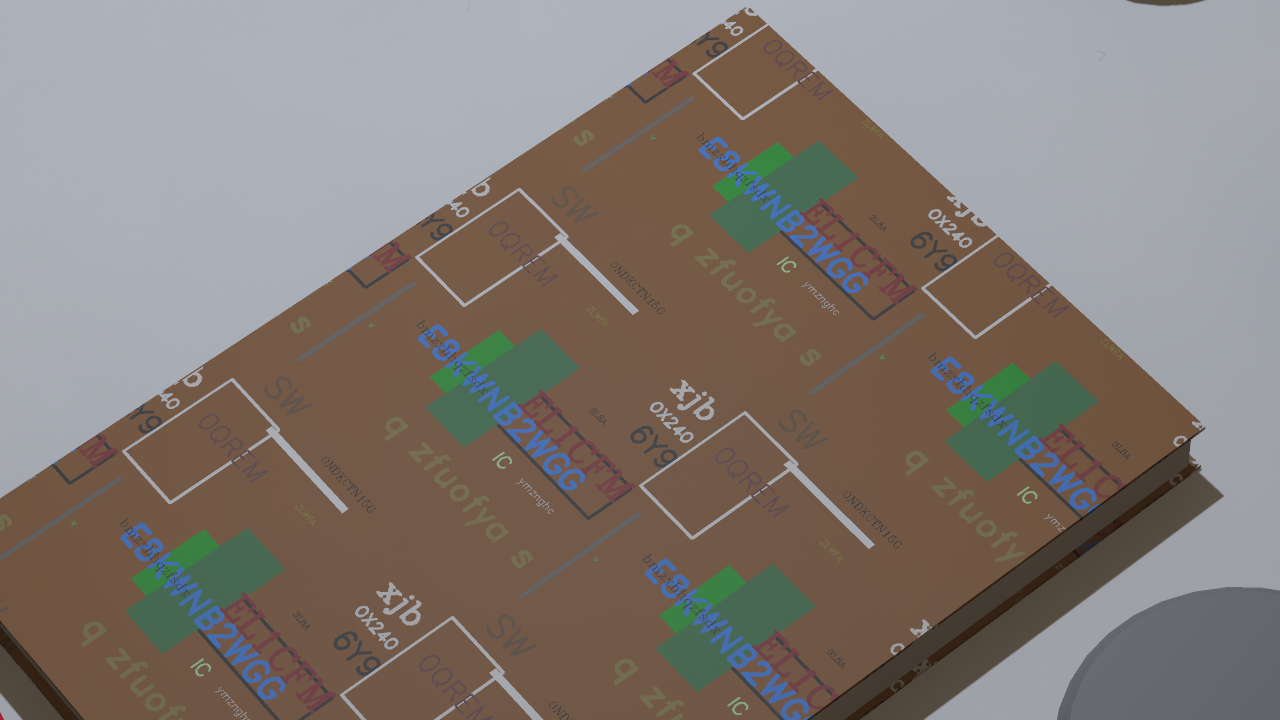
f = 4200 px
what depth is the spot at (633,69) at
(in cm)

Somewhere near 88.2 centimeters.

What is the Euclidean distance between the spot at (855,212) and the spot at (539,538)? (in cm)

approx 9.8 centimeters

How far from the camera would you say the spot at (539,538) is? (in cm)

Looks like 80.0 centimeters.

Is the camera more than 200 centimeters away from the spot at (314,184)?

no

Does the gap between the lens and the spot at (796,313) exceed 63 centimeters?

yes

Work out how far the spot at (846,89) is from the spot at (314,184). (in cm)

That's roughly 11.3 centimeters.

